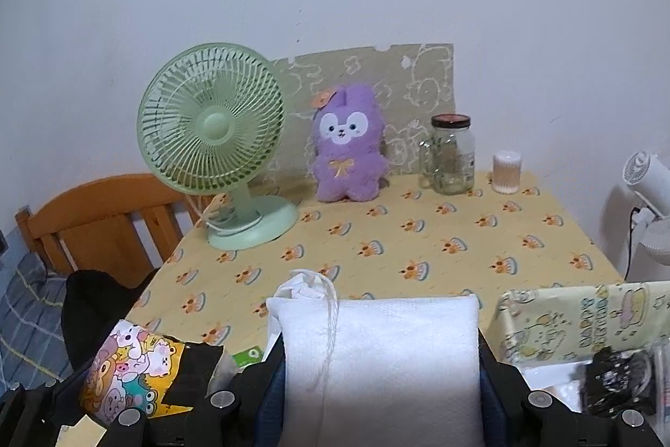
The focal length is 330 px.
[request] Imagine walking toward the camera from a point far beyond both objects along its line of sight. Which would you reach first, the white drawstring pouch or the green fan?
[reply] the green fan
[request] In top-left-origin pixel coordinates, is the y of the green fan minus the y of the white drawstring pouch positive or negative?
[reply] negative
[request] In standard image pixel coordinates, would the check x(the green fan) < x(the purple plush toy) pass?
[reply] yes
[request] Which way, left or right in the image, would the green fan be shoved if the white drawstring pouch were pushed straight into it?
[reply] left
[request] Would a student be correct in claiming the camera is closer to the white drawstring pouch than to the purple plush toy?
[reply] yes
